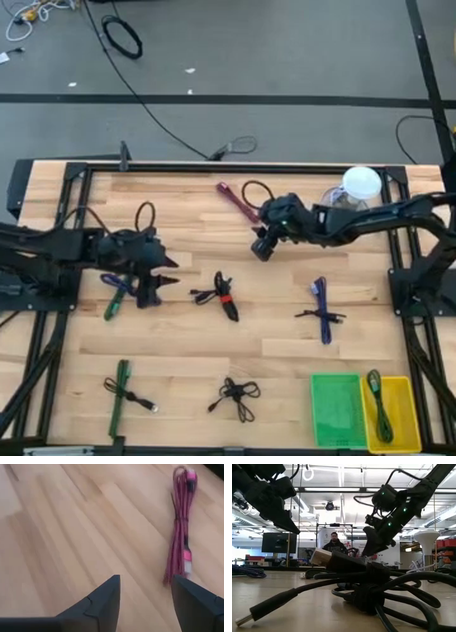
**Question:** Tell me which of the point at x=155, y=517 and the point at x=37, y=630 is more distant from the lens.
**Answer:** The point at x=155, y=517.

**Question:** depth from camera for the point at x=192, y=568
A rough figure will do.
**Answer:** 7 inches.

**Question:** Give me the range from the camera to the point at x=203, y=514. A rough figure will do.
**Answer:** 8 inches.

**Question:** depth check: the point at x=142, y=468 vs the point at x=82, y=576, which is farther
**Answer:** The point at x=142, y=468.

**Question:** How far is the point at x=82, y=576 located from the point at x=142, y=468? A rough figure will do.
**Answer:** 7 inches.

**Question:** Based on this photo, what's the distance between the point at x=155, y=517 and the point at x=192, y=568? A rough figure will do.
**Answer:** 3 inches.

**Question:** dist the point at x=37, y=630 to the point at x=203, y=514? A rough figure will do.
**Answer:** 9 inches.

